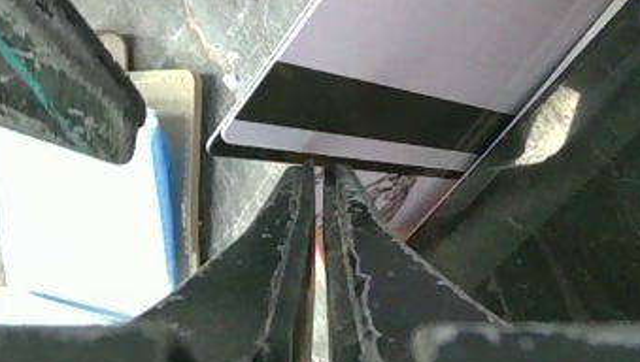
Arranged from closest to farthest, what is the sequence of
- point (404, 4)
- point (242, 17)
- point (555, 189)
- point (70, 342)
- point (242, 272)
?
point (70, 342) → point (242, 272) → point (404, 4) → point (555, 189) → point (242, 17)

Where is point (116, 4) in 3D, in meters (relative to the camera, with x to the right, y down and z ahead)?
(-0.074, -0.065, 0.293)

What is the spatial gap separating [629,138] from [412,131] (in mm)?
45

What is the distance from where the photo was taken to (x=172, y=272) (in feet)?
0.84

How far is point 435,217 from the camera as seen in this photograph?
0.642 feet

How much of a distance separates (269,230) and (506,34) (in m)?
0.07

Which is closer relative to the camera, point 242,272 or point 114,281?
point 242,272

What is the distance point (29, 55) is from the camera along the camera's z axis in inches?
4.28

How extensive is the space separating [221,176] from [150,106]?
0.03m

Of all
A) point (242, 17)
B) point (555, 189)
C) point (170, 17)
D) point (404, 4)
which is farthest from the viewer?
point (170, 17)

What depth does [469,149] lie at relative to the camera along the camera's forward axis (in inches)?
7.06

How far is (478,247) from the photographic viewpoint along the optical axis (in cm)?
18.8

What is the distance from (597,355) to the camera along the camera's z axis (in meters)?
0.03

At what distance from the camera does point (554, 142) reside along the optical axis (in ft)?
0.57

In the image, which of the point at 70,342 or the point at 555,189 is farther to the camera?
the point at 555,189

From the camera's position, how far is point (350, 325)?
8.0 cm

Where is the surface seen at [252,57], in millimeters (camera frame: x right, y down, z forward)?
(-21, -39, 252)

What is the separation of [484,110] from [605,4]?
0.108ft

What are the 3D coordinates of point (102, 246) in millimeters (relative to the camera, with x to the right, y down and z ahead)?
(-71, 21, 272)

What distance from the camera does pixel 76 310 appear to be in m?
0.29

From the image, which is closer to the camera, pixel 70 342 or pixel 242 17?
pixel 70 342

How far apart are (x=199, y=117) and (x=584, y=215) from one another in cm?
13.1

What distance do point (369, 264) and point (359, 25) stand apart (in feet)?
0.16
